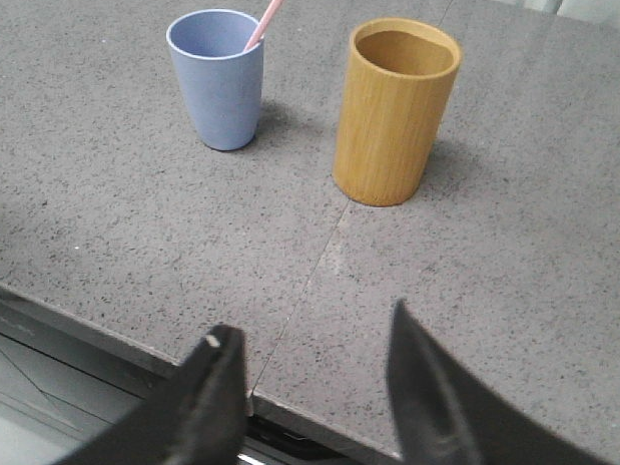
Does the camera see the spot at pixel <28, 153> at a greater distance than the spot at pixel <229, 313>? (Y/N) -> Y
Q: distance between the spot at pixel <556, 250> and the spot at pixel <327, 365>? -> 0.218 meters
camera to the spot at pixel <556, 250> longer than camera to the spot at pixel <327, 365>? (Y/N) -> Y
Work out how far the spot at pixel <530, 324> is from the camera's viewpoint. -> 0.366 meters
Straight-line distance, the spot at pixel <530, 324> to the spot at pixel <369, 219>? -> 0.145 meters
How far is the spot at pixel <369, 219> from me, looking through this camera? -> 0.421 meters
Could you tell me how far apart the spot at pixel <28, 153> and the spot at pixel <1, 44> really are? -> 0.203 meters
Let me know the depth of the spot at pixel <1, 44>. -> 0.559 meters
